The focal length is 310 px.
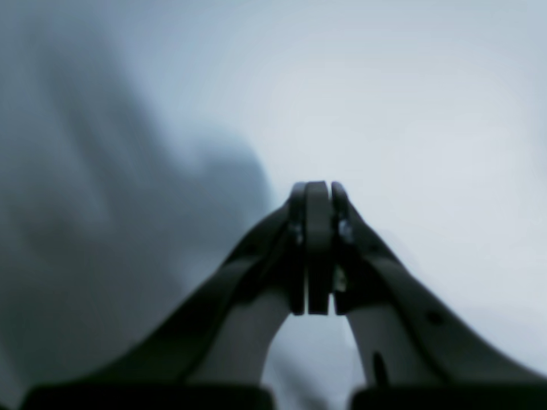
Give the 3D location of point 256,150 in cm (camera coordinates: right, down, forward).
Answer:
(-0.9, -3.1, 18.1)

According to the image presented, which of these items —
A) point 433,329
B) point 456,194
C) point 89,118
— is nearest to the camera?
point 433,329

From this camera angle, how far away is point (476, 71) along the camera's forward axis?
146mm

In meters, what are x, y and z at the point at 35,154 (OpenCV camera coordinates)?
(-0.152, -0.033, 0.221)

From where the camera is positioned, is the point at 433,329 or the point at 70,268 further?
the point at 70,268

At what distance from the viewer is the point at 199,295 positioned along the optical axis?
0.226 ft

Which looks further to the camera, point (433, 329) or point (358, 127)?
point (358, 127)

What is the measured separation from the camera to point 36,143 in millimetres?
220

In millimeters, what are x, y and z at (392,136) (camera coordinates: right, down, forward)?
(64, -37, 160)

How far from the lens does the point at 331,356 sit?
0.573 feet

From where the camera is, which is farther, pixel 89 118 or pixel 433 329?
pixel 89 118

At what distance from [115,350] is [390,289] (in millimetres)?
207

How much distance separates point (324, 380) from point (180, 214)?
0.130 m

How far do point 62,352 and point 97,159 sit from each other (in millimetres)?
131

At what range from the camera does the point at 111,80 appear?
8.07 inches

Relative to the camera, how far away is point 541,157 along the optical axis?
138 mm

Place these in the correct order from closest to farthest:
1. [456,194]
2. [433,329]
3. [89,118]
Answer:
[433,329] → [456,194] → [89,118]

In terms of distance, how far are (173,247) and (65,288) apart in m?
0.082

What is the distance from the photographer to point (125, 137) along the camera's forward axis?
0.204 m

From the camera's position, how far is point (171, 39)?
0.194m

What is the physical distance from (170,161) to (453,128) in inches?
6.37

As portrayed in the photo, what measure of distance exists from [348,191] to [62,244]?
0.187 m

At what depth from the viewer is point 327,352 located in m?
0.175
